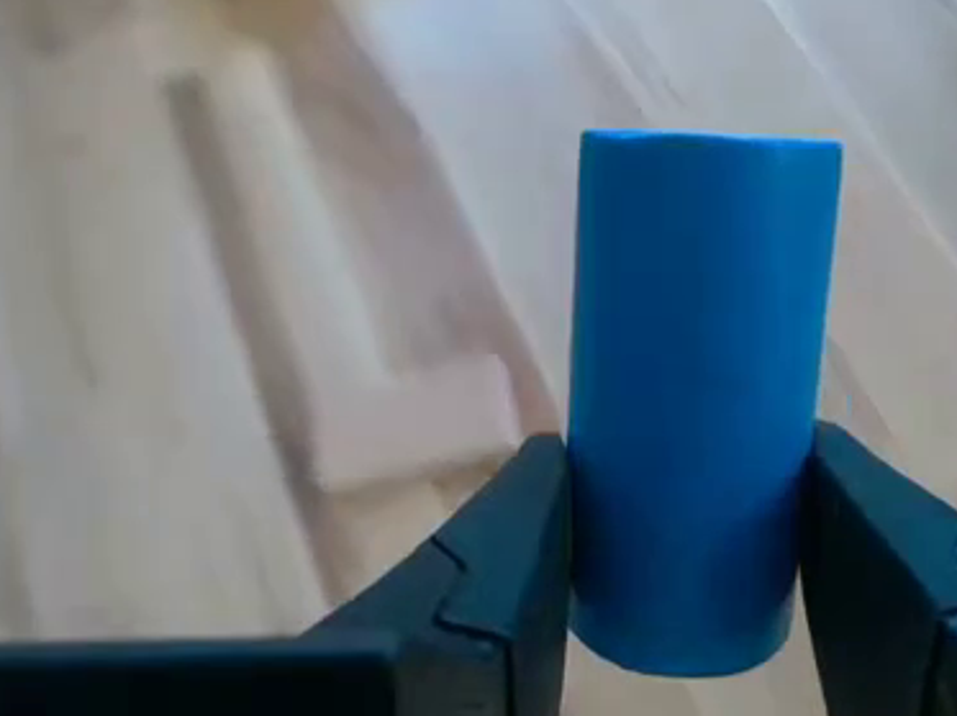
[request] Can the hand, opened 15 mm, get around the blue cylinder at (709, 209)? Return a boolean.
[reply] false
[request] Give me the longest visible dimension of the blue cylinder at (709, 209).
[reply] approximately 59 mm
